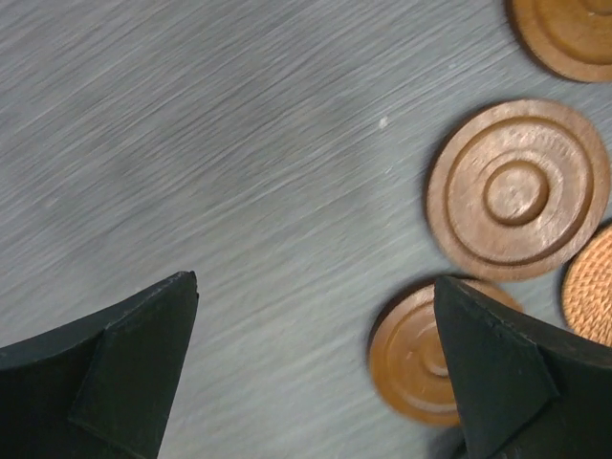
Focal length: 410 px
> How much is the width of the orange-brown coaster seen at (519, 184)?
11.0 centimeters
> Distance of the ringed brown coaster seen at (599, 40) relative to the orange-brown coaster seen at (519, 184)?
8.6 centimeters
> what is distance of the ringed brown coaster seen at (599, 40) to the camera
22.2 centimeters
